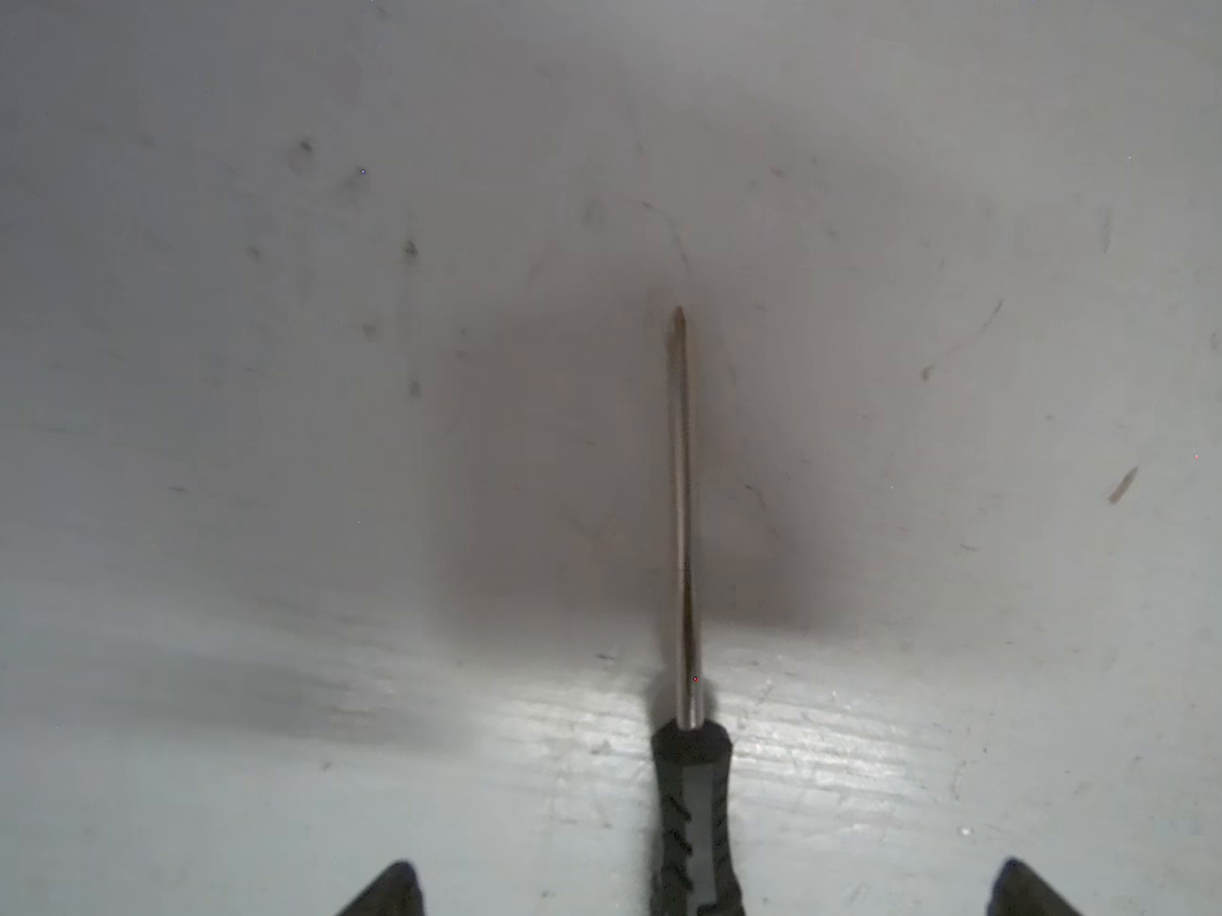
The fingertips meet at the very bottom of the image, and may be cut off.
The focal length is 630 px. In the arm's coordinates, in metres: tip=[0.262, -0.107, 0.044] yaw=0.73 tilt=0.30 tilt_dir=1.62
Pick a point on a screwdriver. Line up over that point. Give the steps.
Screwdriver: pixel (695, 915)
Where the gripper would land: (672, 796)
Offset right in the image ≈ 0.004 m
Offset up in the image ≈ -0.024 m
Image right, in the arm's axes = (cos(yaw), sin(yaw)) = (cos(0.73), sin(0.73)) = (0.745, 0.667)
Image up, in the arm's axes = (-sin(yaw), cos(yaw)) = (-0.667, 0.745)
Move = offset right × image right + offset up × image up = 0.004 × (0.745, 0.667) + (-0.024) × (-0.667, 0.745) = (0.019, -0.015) m
Goal = tip + move = (0.262, -0.107) + (0.019, -0.015) = (0.281, -0.122) m
Length of the move = √(0.019² + (-0.015)²) = 0.024 m
Lined up already (within 0.02 m)? 0.024 ≥ 0.02, so no
